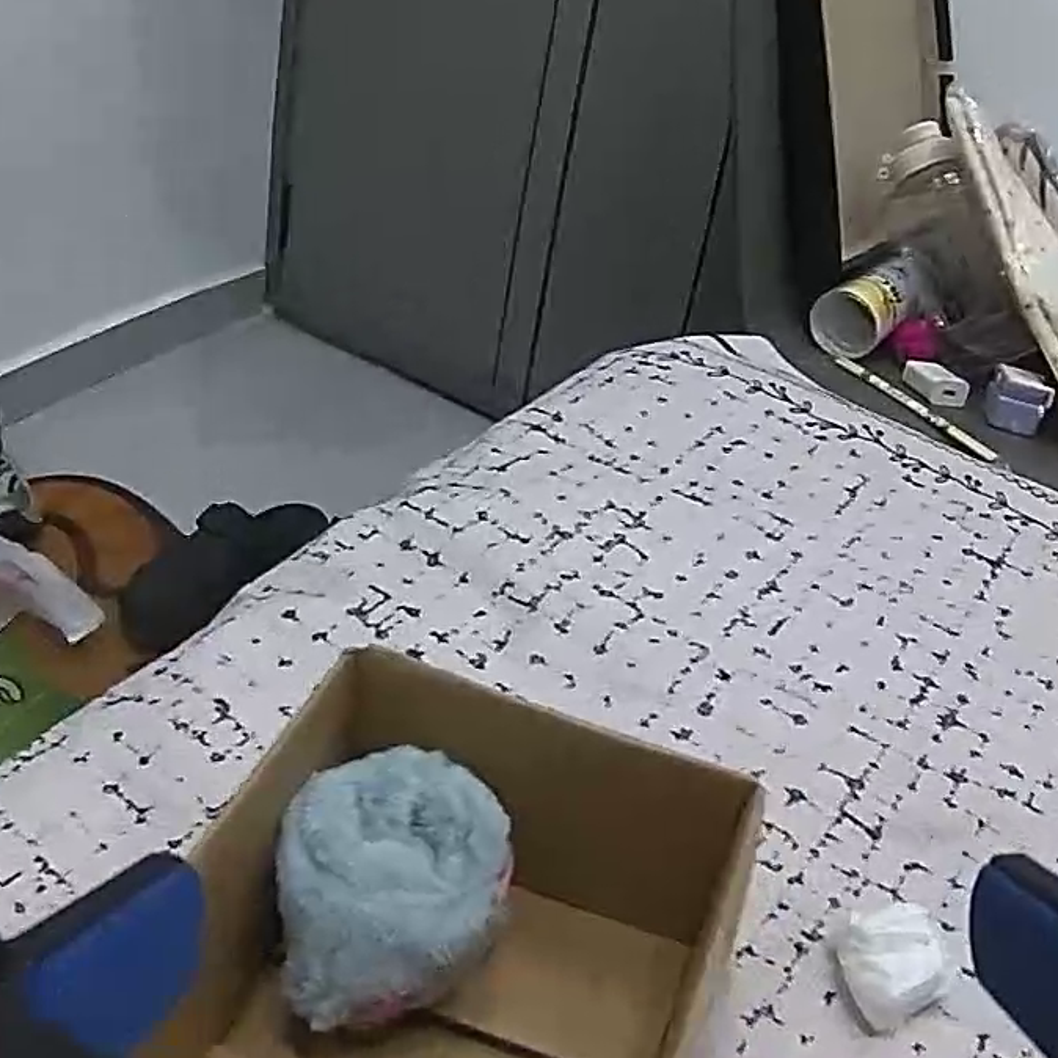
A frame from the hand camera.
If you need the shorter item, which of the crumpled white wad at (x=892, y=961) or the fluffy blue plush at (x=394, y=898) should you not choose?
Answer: The fluffy blue plush.
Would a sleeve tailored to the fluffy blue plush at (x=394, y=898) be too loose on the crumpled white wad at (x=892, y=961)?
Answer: Yes.
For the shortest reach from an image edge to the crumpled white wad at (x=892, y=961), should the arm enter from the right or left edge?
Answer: Right.
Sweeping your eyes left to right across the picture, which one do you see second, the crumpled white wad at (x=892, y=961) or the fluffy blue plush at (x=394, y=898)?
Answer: The crumpled white wad.
